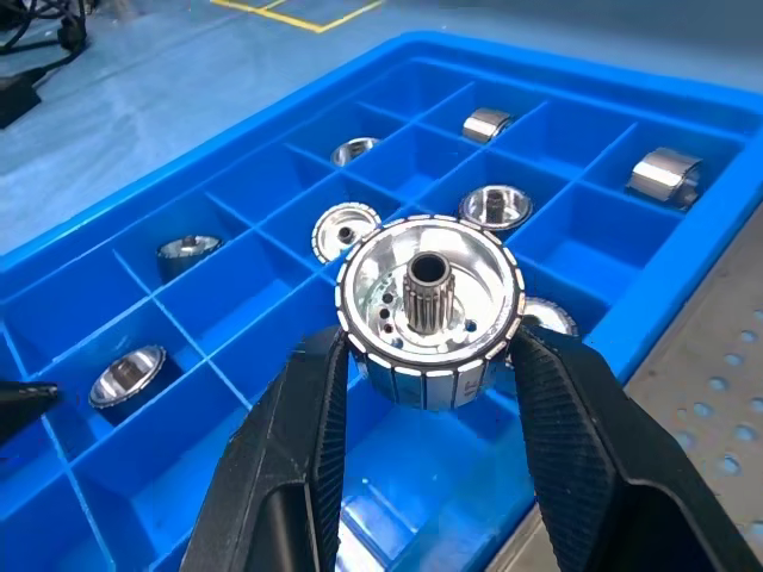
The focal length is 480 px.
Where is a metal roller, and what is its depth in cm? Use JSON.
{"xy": [429, 303], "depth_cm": 9.7}
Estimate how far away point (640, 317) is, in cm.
15.0
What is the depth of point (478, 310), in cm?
10.4
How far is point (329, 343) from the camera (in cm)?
9.3
